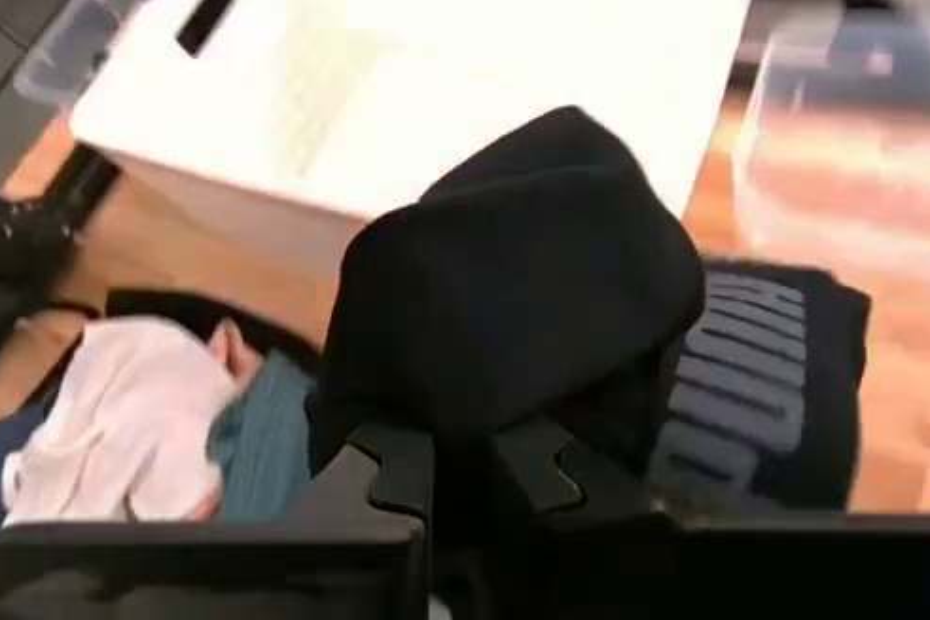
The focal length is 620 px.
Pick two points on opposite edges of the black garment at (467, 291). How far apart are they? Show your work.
Physical span ≈ 6.3 cm
Opposite edges: (327, 344), (671, 216)
Span in pixels = √((671 − 327)² + (344 − 216)²) = 367 px
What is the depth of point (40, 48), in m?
0.614
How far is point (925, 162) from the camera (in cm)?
41.3
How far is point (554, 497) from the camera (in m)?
0.060
